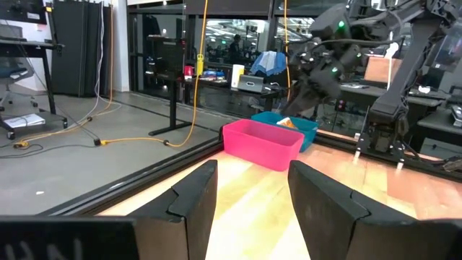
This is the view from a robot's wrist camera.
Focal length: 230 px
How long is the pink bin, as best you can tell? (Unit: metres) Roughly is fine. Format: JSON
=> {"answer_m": 0.19}
